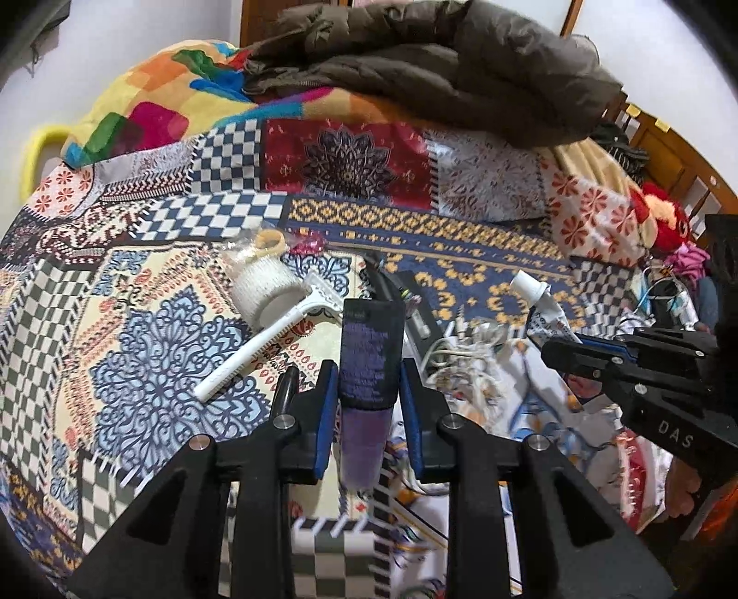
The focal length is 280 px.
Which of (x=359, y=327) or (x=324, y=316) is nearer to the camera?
(x=359, y=327)

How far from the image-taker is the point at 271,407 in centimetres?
12.9

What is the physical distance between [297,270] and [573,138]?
1.124ft

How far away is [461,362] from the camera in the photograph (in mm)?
166

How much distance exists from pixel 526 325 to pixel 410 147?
9.09 inches

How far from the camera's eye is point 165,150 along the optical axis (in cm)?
28.4

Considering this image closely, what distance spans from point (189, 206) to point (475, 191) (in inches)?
11.73

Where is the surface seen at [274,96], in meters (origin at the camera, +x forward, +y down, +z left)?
(0.315, -0.288, 0.137)

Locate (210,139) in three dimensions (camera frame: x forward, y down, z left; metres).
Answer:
(0.268, -0.193, 0.196)

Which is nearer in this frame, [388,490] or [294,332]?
[388,490]

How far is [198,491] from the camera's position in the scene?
0.046m

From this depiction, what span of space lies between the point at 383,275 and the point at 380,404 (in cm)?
10.5

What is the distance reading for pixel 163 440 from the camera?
0.356ft

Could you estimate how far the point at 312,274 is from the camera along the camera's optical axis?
184 mm

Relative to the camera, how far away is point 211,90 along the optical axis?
1.055ft

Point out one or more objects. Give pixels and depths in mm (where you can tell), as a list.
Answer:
- patchwork bedspread (152, 368): 129 mm
- brown jacket (438, 69): 231 mm
- white bandage roll (265, 295): 133 mm
- white razor (262, 346): 140 mm
- tape ring (270, 240)
- black pen (382, 281): 188 mm

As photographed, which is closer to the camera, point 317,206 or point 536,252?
point 317,206

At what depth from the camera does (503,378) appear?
163mm
